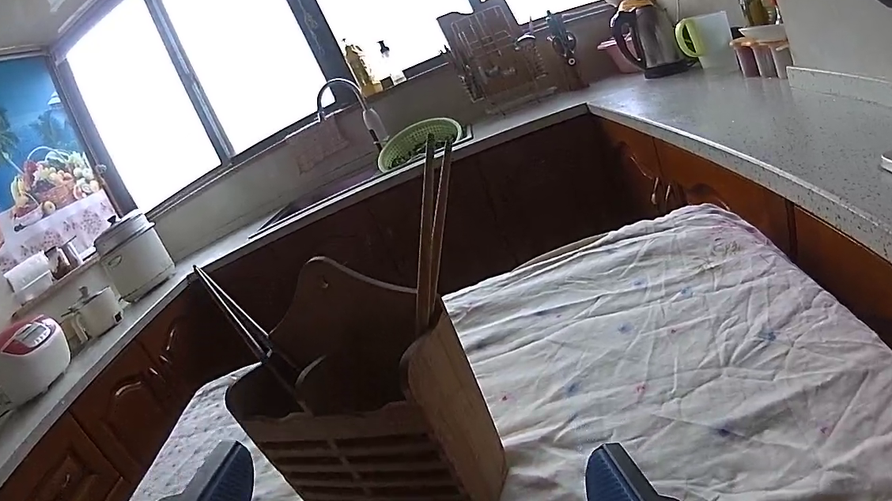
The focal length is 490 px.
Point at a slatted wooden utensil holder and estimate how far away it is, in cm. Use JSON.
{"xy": [386, 433], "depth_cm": 26.7}
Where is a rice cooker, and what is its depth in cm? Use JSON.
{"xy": [135, 258], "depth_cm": 162.2}
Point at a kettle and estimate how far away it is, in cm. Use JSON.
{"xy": [640, 26], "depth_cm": 113.4}
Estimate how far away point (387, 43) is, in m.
1.768
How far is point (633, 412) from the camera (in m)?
0.321
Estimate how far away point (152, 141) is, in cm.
212.2
